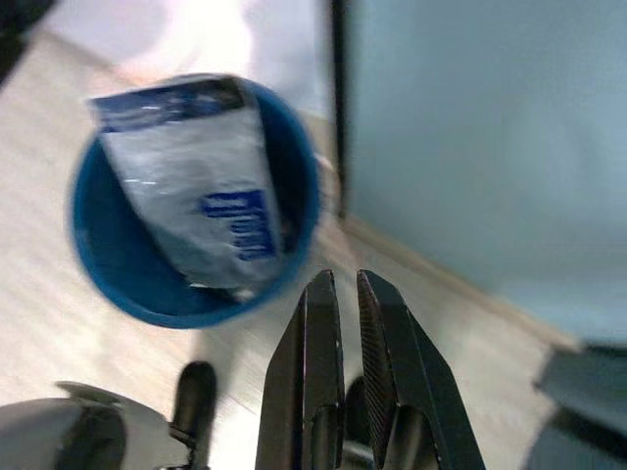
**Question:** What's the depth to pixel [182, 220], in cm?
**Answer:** 54.3 cm

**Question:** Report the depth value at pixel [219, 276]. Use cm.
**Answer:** 62.3 cm

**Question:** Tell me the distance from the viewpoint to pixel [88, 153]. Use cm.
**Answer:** 47.1 cm

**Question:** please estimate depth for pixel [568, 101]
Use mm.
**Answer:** 194 mm

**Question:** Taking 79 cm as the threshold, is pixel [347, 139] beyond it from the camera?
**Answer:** no

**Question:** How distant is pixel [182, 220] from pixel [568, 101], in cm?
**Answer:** 46.6 cm

